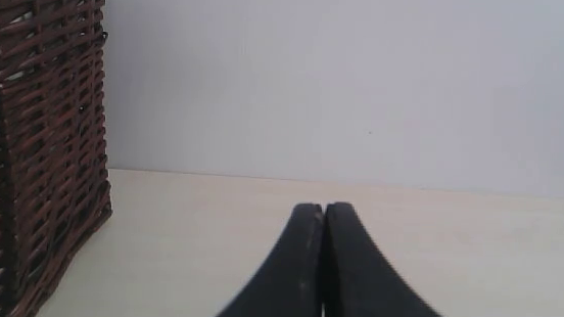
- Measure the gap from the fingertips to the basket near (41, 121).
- 356 millimeters in a straight line.
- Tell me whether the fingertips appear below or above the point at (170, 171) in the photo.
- In the photo, the fingertips are below the point at (170, 171).
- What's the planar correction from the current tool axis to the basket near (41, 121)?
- Shift 217 millimeters left and 81 millimeters down.
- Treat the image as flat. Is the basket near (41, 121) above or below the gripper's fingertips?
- In the image, the basket near (41, 121) is above the gripper's fingertips.
